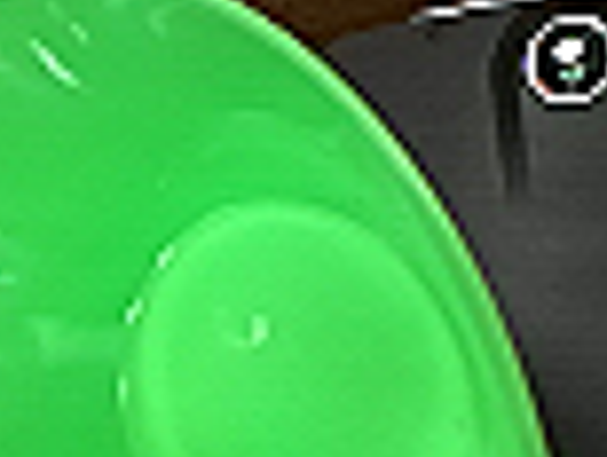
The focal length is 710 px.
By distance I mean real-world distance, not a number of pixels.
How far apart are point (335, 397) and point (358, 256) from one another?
1.31 inches

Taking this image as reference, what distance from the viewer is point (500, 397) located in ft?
0.34

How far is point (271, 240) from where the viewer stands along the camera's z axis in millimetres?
178

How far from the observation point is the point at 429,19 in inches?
20.09

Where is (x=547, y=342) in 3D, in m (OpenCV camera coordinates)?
(0.139, 0.065, 0.390)

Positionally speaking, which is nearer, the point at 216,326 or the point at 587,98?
the point at 216,326

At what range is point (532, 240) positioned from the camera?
0.43 meters

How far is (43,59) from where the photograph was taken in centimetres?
16.3

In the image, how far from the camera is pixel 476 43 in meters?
0.48

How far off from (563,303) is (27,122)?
1.045ft

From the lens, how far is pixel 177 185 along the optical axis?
182 mm

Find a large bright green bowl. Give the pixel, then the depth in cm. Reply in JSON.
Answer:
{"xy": [137, 342], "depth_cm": 19.9}

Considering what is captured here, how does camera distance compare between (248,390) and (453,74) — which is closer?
(248,390)

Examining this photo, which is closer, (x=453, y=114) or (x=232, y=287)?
(x=232, y=287)

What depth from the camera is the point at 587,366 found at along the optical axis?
38.1cm

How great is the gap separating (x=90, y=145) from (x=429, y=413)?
10.1 cm

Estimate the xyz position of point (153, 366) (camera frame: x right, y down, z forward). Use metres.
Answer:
(-0.039, 0.037, 0.195)

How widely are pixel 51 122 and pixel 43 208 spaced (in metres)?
0.02
